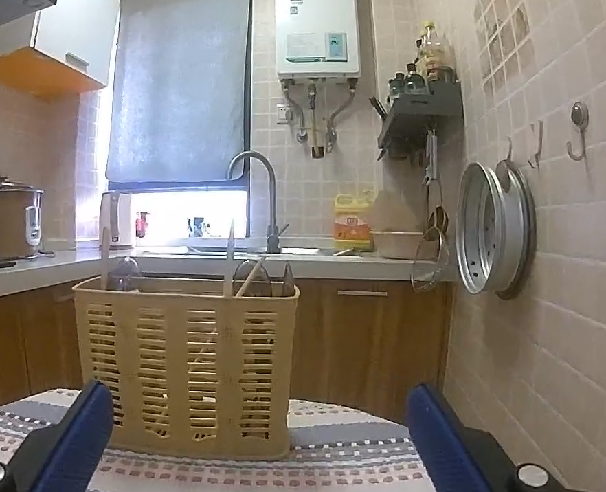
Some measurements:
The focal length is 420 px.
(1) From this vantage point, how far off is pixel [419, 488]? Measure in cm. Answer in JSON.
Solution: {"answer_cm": 28.9}
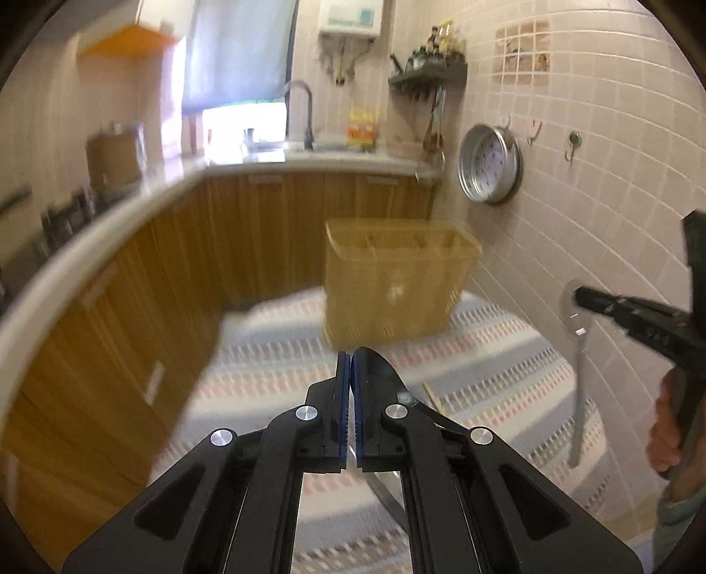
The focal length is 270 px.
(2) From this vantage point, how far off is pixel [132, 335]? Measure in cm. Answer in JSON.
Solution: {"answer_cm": 50.5}
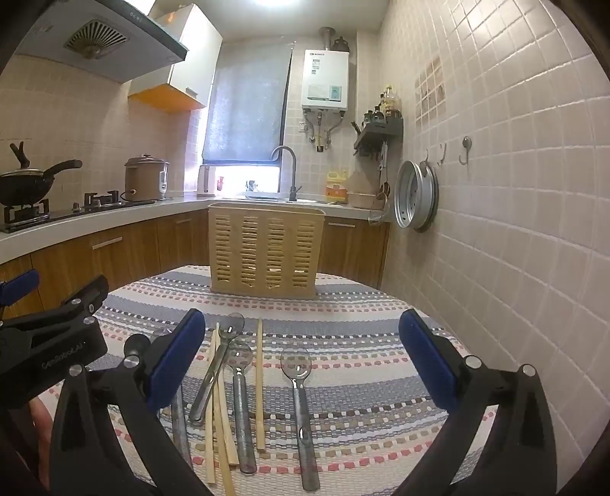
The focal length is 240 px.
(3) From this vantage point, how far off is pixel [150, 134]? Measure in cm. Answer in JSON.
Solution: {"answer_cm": 127.4}
